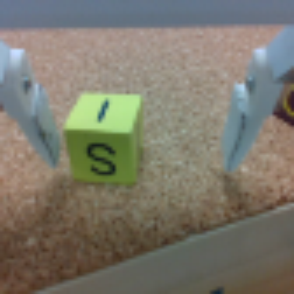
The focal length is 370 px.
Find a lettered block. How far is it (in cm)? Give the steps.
Position in the image: (103, 134)
Edges: (103, 96), (103, 180)
Size in pixels = 180 − 96 = 84 px
Real size ≈ 4.4 cm
Depth = focal length × real size ÷ size in pixels = 370 × 4.4 ÷ 84 = 19.4 cm
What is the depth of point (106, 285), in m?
0.167
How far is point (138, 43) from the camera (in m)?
0.337
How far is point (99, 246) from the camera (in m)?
0.166
